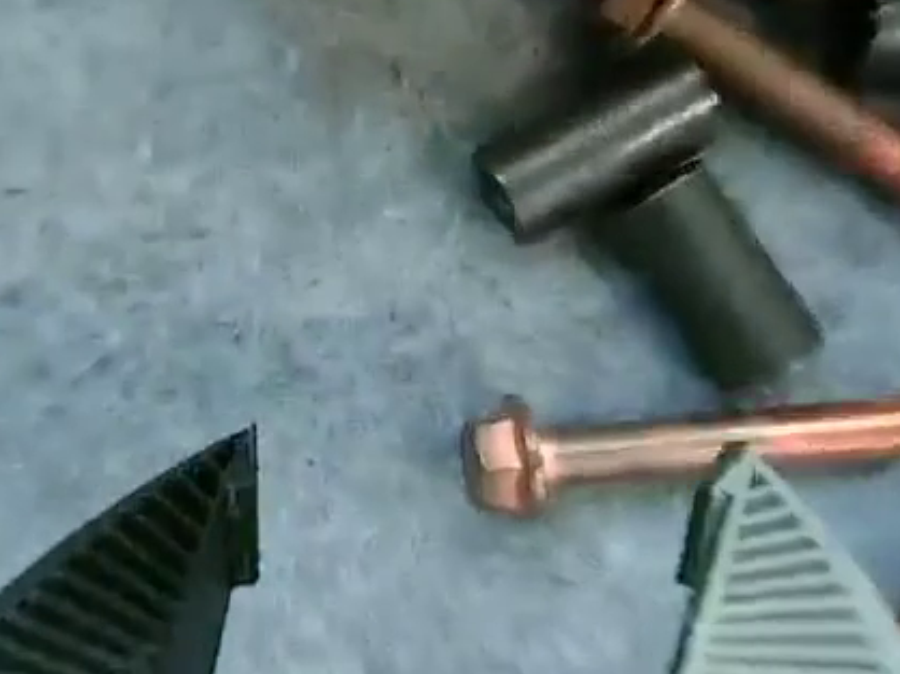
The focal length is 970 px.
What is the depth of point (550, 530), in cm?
16.2
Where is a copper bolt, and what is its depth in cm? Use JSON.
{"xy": [519, 464], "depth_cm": 14.7}
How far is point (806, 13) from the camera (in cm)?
15.6
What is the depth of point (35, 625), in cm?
9.1
